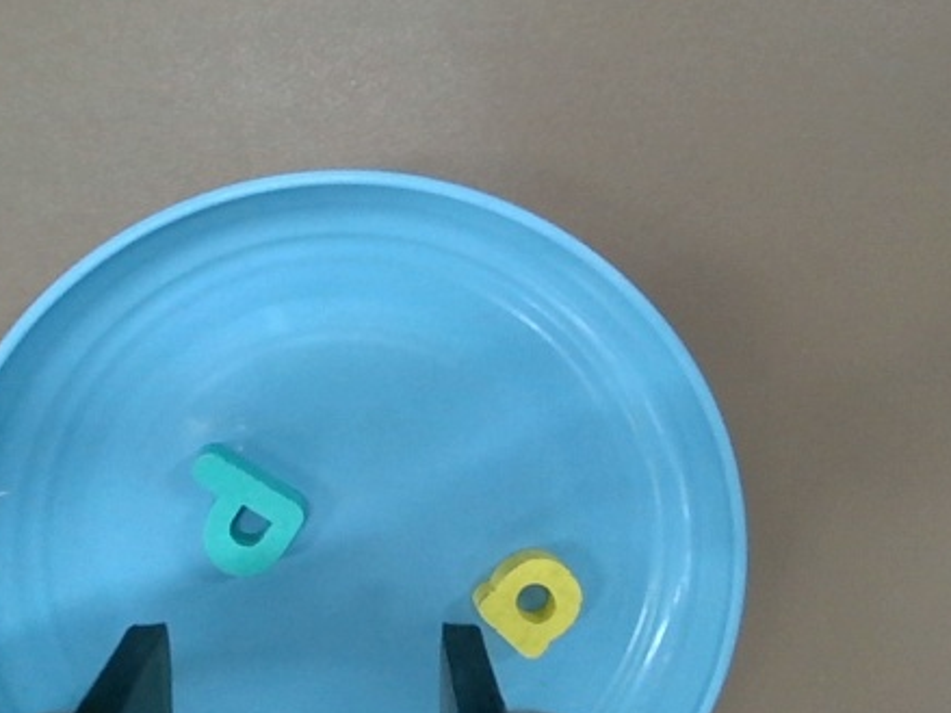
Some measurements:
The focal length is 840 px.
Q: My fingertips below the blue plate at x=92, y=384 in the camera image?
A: Yes.
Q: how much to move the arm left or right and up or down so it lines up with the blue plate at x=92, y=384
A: The end effector points straight at the blue plate at x=92, y=384 after shifting 2.2 inches to the left and 2.0 inches up.
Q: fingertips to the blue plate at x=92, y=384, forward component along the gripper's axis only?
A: Ignoring sideways offset, the blue plate at x=92, y=384 is ahead of the fingertips along the approach axis by 1.9 inches.
